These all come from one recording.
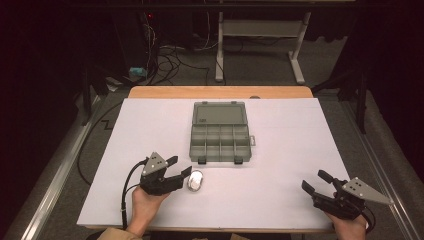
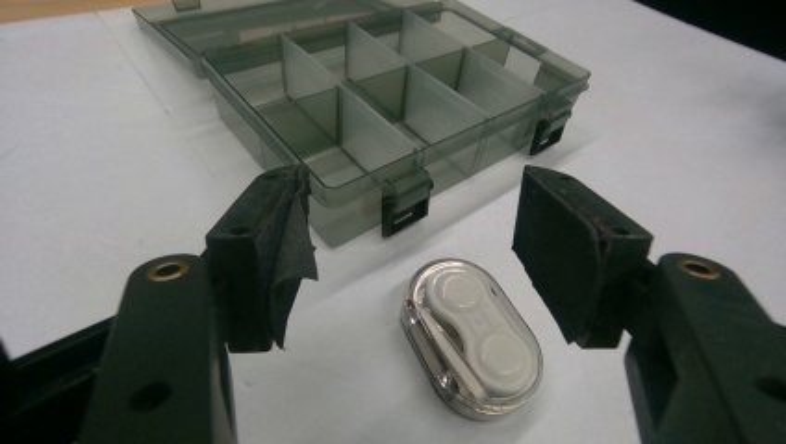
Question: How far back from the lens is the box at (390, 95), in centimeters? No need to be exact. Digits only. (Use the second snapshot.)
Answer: 24

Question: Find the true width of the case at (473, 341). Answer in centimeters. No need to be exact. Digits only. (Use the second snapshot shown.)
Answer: 6

